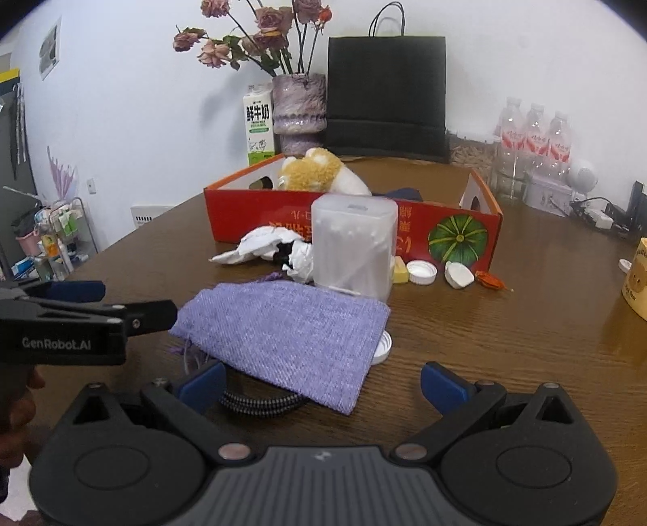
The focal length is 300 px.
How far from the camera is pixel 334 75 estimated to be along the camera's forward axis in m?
0.519

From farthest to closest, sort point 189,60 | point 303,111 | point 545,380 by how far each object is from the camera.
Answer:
1. point 189,60
2. point 303,111
3. point 545,380

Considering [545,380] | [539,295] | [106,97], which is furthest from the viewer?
[106,97]

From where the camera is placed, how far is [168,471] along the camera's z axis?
0.146 feet

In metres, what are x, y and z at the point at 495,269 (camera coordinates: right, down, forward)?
(0.191, -0.025, 0.296)

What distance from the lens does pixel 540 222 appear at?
16.61 inches

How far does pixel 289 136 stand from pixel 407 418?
0.646 m

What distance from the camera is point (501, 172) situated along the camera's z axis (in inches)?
19.52

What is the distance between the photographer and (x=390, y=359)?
0.204 meters

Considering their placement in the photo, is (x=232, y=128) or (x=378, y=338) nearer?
(x=378, y=338)

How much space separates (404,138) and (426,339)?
0.487 meters

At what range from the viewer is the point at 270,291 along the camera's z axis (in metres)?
0.229

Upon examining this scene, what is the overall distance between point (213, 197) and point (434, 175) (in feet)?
1.106

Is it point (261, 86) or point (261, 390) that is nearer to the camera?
point (261, 390)

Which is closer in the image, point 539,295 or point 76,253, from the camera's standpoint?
point 539,295

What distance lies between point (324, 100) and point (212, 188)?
42.8 cm

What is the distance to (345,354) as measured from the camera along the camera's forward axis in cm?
18.6

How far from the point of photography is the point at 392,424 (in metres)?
0.162

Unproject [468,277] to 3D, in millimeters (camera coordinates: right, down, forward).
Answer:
(138, -14, 266)

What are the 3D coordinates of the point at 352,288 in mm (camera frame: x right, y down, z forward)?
(22, -3, 241)

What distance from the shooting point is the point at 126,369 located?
7.73 inches

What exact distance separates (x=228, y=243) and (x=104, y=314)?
25.6cm

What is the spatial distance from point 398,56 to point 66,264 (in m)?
1.888
